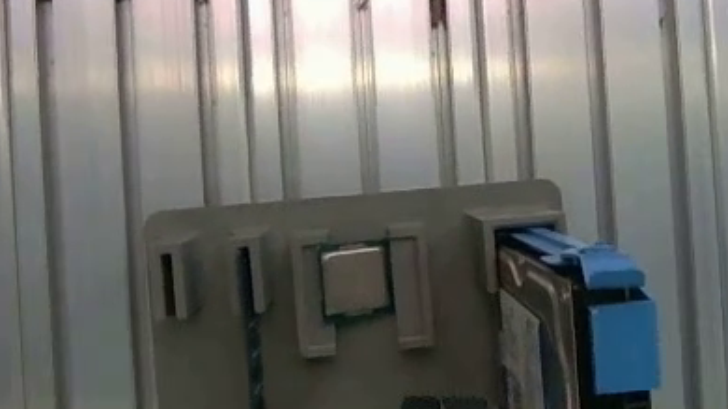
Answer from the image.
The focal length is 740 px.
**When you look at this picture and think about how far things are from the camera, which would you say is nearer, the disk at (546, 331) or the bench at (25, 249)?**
The disk

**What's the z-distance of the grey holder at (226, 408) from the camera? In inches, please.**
Approx. 14.2 inches

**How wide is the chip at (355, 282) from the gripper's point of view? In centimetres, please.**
Approx. 3.2 centimetres

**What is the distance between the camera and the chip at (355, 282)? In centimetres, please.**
Approx. 35.8 centimetres

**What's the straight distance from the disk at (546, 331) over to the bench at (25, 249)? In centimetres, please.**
Approx. 26.5 centimetres

